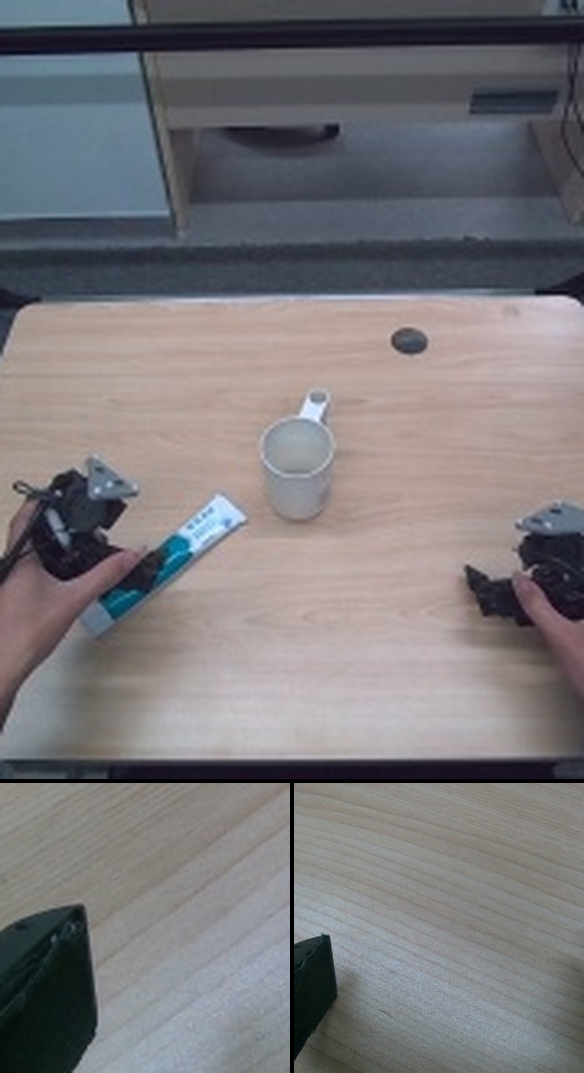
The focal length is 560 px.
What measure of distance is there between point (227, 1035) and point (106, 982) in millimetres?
40

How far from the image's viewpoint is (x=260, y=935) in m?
0.16

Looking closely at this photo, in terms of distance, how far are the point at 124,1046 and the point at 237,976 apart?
38mm

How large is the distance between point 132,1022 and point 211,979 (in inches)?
1.02

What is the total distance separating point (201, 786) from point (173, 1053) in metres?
0.08

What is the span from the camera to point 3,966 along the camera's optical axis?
0.253ft

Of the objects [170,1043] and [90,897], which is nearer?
[170,1043]

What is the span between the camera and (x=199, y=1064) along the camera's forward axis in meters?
0.16

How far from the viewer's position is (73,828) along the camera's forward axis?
0.19 meters

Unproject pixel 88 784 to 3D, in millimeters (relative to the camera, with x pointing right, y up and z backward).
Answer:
(-18, 48, -194)

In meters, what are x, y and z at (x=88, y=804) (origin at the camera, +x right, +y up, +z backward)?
(-0.018, 0.041, -0.191)

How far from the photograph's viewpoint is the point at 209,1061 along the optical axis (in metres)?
0.16

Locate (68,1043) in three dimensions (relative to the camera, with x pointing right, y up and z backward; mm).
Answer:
(-11, -17, -90)

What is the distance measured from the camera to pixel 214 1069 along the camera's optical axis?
0.512 feet

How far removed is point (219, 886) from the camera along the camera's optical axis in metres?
0.17

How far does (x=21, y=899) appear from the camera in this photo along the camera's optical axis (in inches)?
7.50

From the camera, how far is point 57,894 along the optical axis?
7.35 inches

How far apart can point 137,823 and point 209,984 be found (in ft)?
0.19
